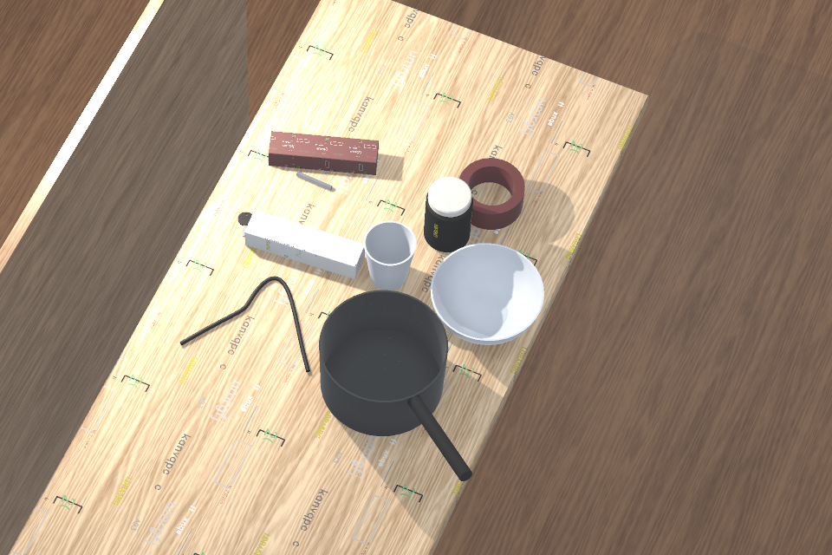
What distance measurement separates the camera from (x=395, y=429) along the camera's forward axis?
179.78 inches

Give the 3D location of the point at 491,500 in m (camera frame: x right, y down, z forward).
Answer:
(0.142, 0.418, 5.510)

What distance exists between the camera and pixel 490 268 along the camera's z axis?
185.71 inches

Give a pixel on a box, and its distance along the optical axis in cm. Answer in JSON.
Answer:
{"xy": [304, 244], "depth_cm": 471.0}

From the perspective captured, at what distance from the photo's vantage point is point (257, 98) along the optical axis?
19.569ft

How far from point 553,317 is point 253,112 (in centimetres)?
75.9

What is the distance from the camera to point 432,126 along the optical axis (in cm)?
488.6

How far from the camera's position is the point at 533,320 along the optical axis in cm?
462.1

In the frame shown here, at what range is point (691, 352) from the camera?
5691mm

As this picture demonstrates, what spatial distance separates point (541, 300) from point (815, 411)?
116.1 cm

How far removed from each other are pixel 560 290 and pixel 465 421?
118.9 cm

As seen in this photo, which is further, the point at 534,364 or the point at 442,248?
the point at 534,364

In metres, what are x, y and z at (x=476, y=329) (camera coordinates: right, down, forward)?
(0.096, 0.083, 4.681)

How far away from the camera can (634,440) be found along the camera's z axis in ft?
18.33

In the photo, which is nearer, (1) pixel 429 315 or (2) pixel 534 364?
(1) pixel 429 315

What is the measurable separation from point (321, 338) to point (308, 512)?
27.0cm

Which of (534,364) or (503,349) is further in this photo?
(534,364)

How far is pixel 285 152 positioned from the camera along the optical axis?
4.80 meters
